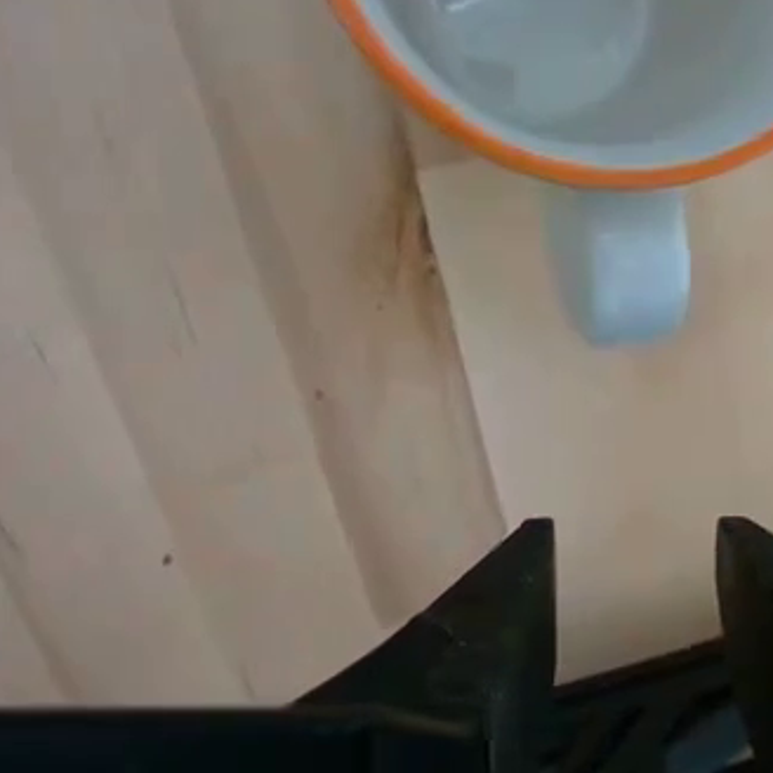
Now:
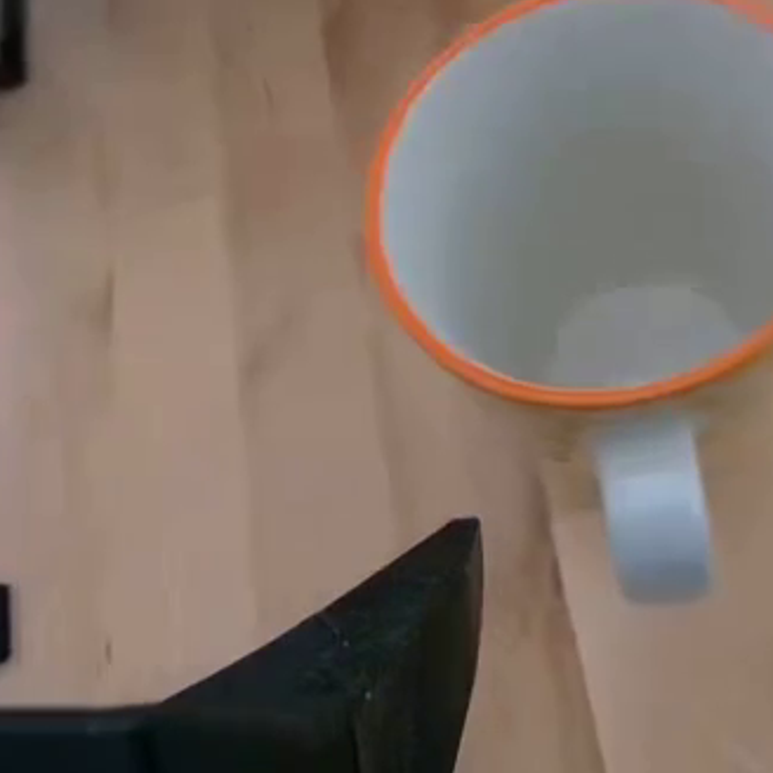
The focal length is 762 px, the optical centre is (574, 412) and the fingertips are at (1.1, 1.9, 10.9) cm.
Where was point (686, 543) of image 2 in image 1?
[663, 312]
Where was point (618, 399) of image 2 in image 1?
[620, 181]
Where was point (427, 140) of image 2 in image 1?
out of view
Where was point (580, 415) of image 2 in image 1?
[584, 186]
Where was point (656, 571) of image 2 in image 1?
[628, 338]
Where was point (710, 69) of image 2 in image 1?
out of view
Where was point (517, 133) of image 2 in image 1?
out of view
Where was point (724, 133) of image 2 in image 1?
out of view
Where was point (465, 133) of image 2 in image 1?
out of view
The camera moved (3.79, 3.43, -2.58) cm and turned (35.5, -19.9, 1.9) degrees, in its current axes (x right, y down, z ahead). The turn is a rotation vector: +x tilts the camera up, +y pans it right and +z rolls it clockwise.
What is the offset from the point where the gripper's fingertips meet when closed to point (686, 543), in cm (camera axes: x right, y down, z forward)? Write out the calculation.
Same point in image 1: (663, 312)
Lens distortion: small
Without the rotation = (663, 312) rotated by (-35.5, 19.9, -1.9) degrees = (1002, 833)
Disparity in x = 1002 - 686 = 316 px
Pixels from centre = 1002 - 574 = 428 px
Depth = (focal length * move right - pixels from centre * move ahead) / disparity = (762 * 3.79 - 428 * (-2.58)) / 316 = (2887.98 - (-1104.24)) / 316 = 3992.22 / 316 = 12.6 cm
Right of the camera = (x - centre x) * depth / focal length = (686 - 574) * 12.6 / 762 = 1.9 cm
Down from the camera = (y - centre y) * depth / focal length = (543 - 412) * 12.6 / 762 = 2.2 cm
Offset = (right, down, depth) - fingertips = (1.9, 2.2, 12.6) - (1.1, 1.9, 10.9) = (0.8, 0.3, 1.7) cm
Is that point where the fingertips would close? maybe
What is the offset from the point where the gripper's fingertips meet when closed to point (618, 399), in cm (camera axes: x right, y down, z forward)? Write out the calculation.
Same point in image 1: (620, 181)
Lens distortion: small
Without the rotation = (620, 181) rotated by (-35.5, 19.9, -1.9) degrees = (914, 669)
Disparity in x = 914 - 618 = 296 px
Pixels from centre = 914 - 574 = 340 px
Depth = (focal length * move right - pixels from centre * move ahead) / disparity = (762 * 3.79 - 340 * (-2.58)) / 296 = (2887.98 - (-877.2)) / 296 = 3765.18 / 296 = 12.7 cm
Right of the camera = (x - centre x) * depth / focal length = (618 - 574) * 12.7 / 762 = 0.7 cm
Down from the camera = (y - centre y) * depth / focal length = (399 - 412) * 12.7 / 762 = -0.2 cm
Offset = (right, down, depth) - fingertips = (0.7, -0.2, 12.7) - (1.1, 1.9, 10.9) = (-0.4, -2.1, 1.8) cm
Is that point where the fingertips would close? no
